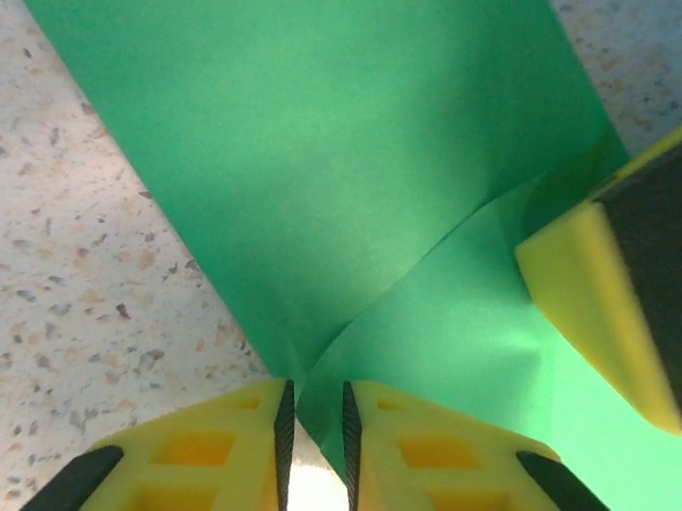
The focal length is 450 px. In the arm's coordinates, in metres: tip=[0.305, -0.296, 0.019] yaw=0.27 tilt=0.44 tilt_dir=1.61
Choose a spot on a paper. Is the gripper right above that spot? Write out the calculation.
Paper: at (324, 134)
Spot straight below the gripper: (316, 391)
Offset right in the image ≈ 0.002 m
Offset up in the image ≈ 0.056 m
Image right, in the arm's axes = (cos(yaw), sin(yaw)) = (cos(0.27), sin(0.27)) = (0.964, 0.267)
Image up, in the arm's axes = (-sin(yaw), cos(yaw)) = (-0.267, 0.964)
Move = offset right * image right + offset up * image up = 0.002 * (0.964, 0.267) + 0.056 * (-0.267, 0.964) = (-0.013, 0.055) m
Goal = tip + move = (0.305, -0.296) + (-0.013, 0.055) = (0.292, -0.241) m
Distance to move = sqrt((-0.013)^2 + 0.055^2) = 0.057 m
Lined up (within 0.02 m)? 0.057 >= 0.02, so no
